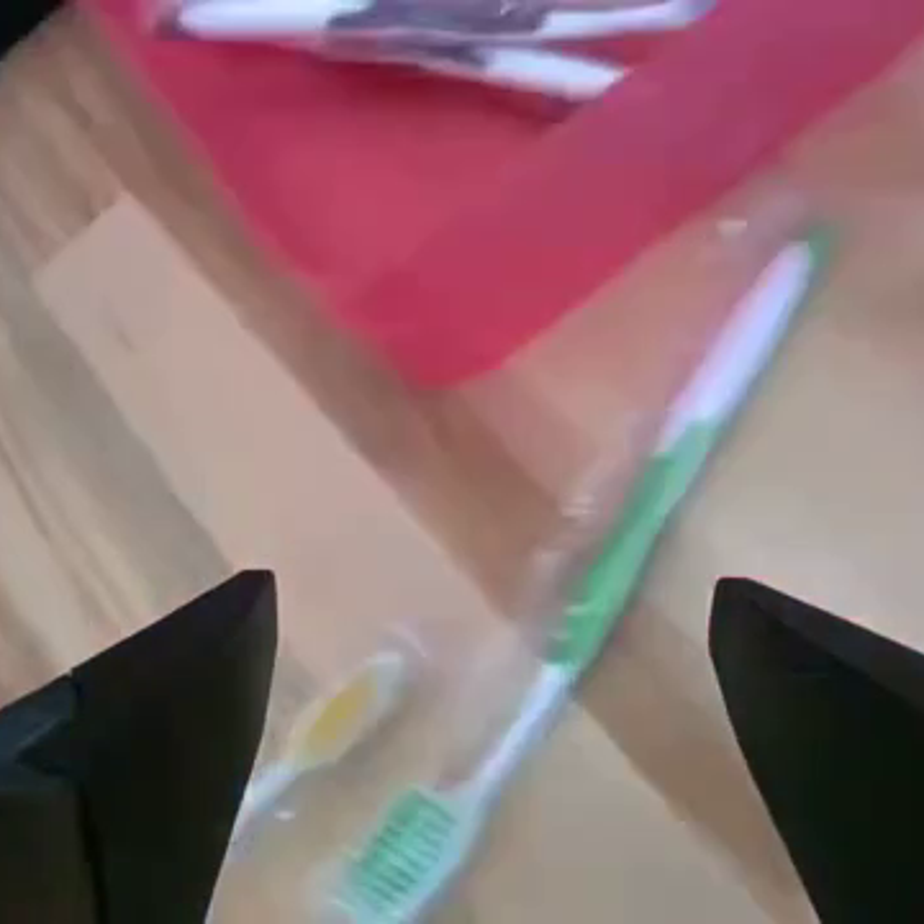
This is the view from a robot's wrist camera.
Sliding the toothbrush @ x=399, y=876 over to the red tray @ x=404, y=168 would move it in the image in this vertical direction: up.
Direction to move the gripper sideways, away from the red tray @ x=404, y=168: right.
